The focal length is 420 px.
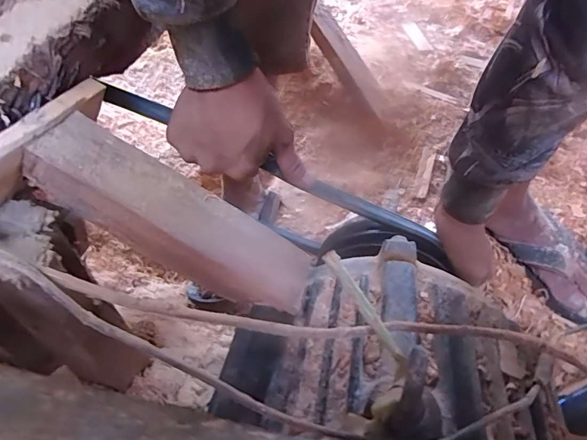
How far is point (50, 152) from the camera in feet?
0.81

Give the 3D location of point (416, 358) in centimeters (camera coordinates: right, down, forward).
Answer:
(5.5, 6.2, 18.7)

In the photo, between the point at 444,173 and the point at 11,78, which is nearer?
the point at 11,78

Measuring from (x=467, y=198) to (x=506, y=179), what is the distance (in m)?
0.04

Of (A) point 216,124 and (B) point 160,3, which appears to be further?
(A) point 216,124

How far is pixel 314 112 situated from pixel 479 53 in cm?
48.4

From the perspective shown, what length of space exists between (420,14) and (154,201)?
3.656 feet

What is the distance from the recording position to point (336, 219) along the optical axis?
65.3cm

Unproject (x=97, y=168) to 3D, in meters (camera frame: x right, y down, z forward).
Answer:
(-0.124, -0.033, 0.262)

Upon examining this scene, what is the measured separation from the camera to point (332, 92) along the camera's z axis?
2.685ft

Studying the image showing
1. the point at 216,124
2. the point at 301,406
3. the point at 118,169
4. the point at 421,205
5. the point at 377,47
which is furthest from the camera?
the point at 377,47

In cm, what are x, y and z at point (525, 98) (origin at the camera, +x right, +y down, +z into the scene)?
(17.8, -9.3, 31.8)

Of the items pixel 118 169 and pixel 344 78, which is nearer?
pixel 118 169

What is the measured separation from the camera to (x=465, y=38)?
1.05 m

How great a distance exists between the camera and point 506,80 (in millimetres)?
328

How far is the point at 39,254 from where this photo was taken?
0.773ft

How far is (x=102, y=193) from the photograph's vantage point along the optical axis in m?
0.26

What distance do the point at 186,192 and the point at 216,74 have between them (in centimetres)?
9.4

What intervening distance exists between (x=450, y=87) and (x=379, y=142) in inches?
8.80

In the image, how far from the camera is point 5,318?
0.39 m

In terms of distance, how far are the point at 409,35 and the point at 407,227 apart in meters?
0.84

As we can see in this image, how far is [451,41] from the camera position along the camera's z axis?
1.04 meters

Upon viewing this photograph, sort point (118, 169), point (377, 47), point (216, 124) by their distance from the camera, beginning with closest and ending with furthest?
point (118, 169) < point (216, 124) < point (377, 47)
